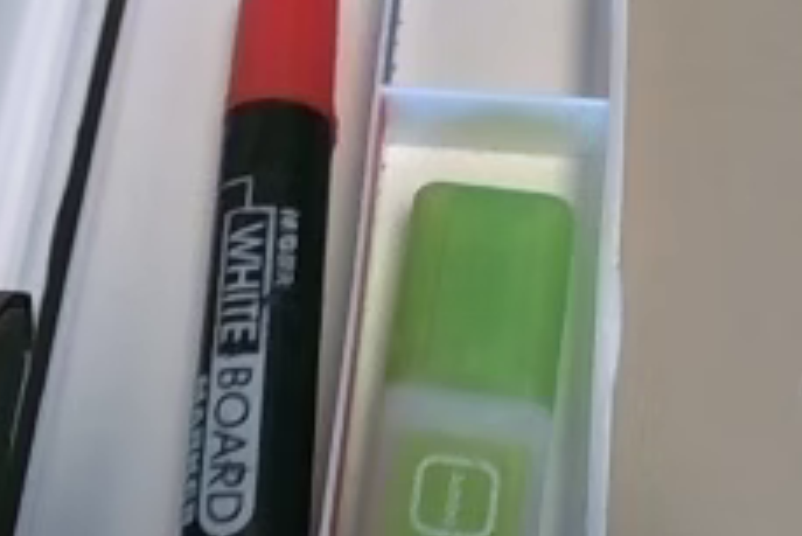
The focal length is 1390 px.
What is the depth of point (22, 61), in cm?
21.7
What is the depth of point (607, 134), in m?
0.21
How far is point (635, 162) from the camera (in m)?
0.22
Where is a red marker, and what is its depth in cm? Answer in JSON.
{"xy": [246, 502], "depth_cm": 19.0}
